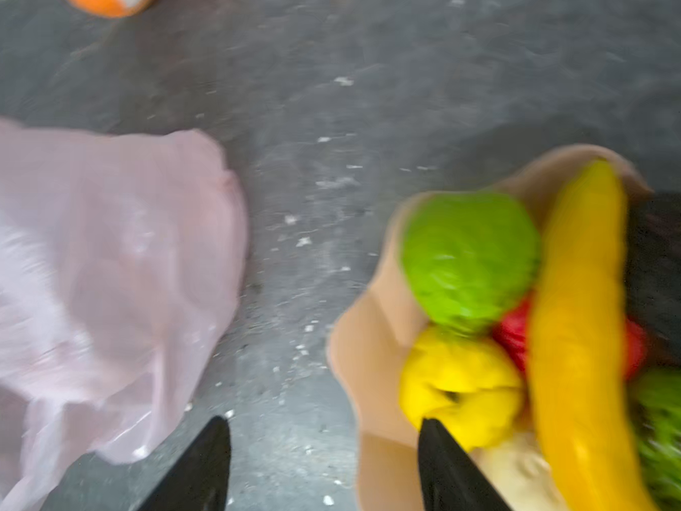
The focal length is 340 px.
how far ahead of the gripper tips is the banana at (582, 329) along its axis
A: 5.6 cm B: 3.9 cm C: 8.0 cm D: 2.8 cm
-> A: 5.6 cm
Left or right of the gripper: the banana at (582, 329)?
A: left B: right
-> B: right
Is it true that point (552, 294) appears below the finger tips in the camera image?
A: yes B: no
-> B: no
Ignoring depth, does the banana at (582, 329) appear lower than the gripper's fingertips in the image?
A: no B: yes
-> A: no
